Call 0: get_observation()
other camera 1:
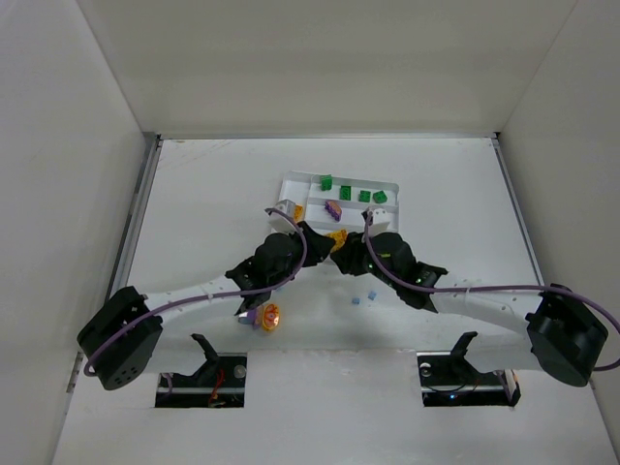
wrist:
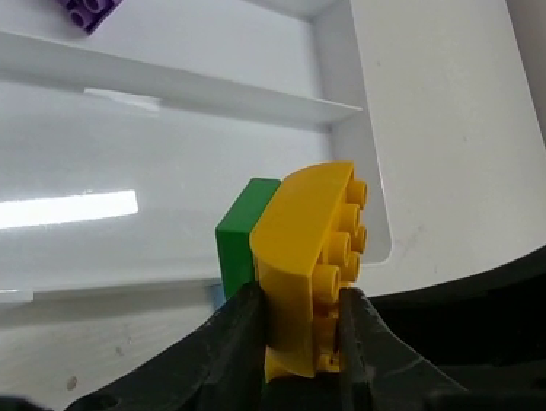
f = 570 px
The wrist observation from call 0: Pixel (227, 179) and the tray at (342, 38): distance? 5.3 inches
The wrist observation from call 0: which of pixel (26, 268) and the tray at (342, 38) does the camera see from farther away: the tray at (342, 38)
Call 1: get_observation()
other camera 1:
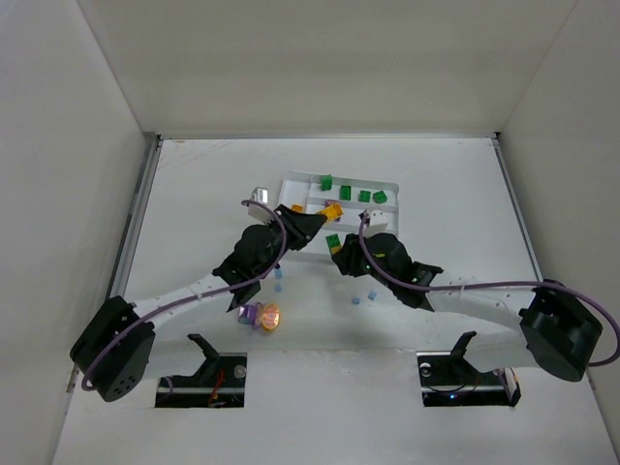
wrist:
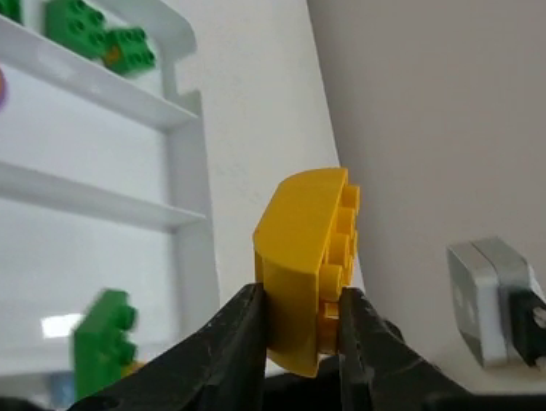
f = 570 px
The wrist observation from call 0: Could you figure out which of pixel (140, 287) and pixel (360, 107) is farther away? pixel (360, 107)
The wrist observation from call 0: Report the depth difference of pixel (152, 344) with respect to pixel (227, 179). -1.9 inches
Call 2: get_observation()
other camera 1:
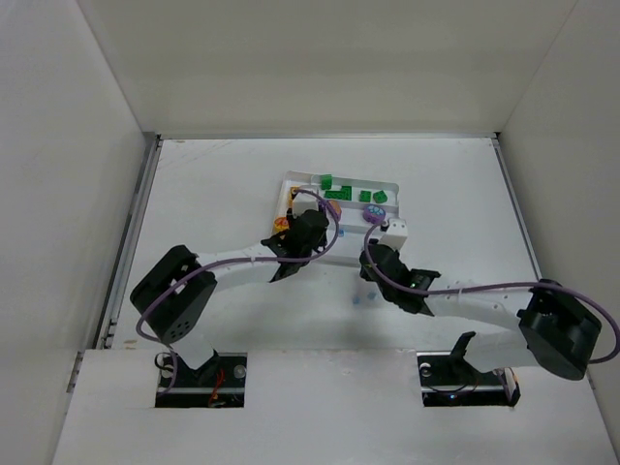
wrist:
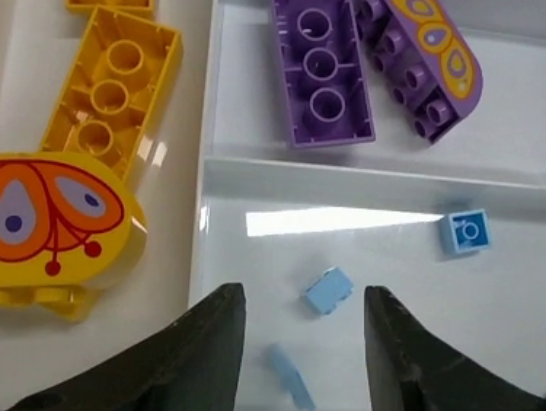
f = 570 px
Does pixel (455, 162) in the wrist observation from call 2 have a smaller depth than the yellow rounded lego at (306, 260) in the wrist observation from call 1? no
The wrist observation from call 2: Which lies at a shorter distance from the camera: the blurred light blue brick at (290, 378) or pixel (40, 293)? pixel (40, 293)
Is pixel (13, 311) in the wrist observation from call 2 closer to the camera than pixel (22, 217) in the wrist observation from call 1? yes
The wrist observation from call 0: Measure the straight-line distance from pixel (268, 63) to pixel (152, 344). 7.5 inches
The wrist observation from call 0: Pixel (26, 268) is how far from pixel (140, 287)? 1.9 inches
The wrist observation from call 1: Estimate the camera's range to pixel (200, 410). 3.0 inches
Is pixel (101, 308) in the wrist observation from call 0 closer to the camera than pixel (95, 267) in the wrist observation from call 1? yes
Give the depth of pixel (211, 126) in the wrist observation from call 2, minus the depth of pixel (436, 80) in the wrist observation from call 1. -20.9 inches
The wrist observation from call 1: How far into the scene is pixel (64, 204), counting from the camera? 13.9 inches
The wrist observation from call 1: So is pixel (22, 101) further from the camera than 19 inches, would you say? no
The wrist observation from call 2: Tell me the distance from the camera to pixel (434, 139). 9.1 inches
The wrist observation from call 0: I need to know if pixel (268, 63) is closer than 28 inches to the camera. yes
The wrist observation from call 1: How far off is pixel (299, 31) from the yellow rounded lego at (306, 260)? 26.3 inches
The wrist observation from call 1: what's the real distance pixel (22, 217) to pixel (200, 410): 11.3 inches
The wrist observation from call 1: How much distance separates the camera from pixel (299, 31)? 29.8 inches
